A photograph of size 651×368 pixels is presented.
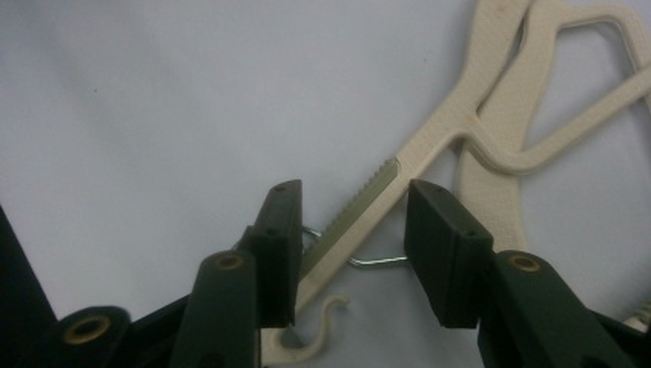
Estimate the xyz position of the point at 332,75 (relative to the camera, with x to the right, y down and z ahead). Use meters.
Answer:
(0.003, -0.042, 0.128)

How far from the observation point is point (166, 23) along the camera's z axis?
14.4cm

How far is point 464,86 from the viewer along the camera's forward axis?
4.63 inches

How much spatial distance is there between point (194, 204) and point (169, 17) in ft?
0.28

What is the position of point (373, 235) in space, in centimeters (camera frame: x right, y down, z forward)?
(1.6, 1.7, 11.2)

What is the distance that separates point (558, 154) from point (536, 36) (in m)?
0.04

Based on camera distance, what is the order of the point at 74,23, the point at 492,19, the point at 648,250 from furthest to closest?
the point at 74,23, the point at 492,19, the point at 648,250

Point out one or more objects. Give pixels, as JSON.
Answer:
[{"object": "wire hook", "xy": [375, 261]}]

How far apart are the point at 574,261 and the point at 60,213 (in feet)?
0.60

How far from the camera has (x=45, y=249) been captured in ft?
0.42

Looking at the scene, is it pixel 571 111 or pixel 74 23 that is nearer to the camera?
pixel 571 111

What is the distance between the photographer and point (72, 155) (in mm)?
135

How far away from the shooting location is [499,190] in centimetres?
11.0

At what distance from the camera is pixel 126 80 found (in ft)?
0.46

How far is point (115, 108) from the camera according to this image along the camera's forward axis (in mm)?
137

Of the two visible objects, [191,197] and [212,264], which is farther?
[191,197]

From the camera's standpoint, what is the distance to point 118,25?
0.15 m

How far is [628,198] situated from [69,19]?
0.23 metres
